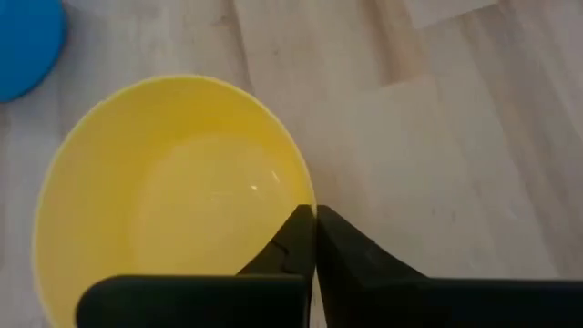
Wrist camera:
1. Say the depth of the surface at (556, 205). Report lengths in centimetres.
12.3 cm
2. Say the depth of the surface at (536, 174). Report lengths in centimetres.
12.7 cm
3. Say the depth of the surface at (247, 71). Report lengths in centimetres.
17.2 cm
4. Say the depth of the surface at (562, 270). Report lengths in centimetres.
11.8 cm
5. Say the depth of the surface at (33, 113). Report lengths in centimetres.
20.7 cm
6. Say the depth of the surface at (392, 128). Report lengths in centimetres.
14.6 cm
7. Estimate the camera's range to the surface at (482, 241). Report lengths in centimetres.
12.6 cm
8. For the log: distance between the surface at (556, 205) and the surface at (392, 128)? Report lengths in centimetres.
7.5 cm
